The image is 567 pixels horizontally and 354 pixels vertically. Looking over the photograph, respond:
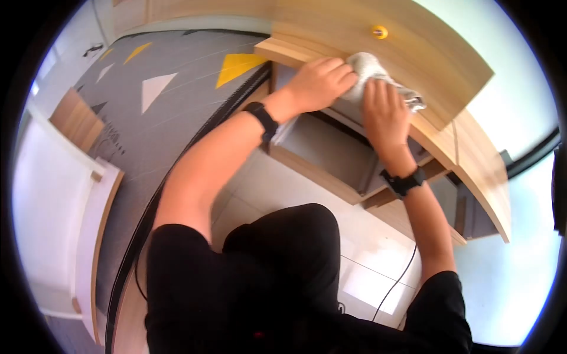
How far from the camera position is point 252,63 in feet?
1.067

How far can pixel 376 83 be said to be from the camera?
222mm

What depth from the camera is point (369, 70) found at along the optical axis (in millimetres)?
222

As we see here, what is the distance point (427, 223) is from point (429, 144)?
13.9 cm

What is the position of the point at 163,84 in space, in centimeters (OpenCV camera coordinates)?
(-30.4, -25.5, 30.4)

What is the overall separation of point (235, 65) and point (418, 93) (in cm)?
37.1

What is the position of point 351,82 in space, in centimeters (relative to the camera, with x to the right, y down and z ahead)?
(9.4, -16.3, 22.9)

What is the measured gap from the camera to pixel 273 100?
0.250m

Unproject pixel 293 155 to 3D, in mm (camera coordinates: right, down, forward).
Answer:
(14, -128, 661)

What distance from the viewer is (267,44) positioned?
0.869 feet

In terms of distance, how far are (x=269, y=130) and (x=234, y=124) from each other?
5.1 cm

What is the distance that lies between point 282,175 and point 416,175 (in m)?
0.501

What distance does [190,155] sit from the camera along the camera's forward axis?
0.204 m

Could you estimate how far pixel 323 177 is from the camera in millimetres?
659

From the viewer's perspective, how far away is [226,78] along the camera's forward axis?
12.24 inches

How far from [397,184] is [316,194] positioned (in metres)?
0.427

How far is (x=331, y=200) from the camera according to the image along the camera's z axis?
703 mm
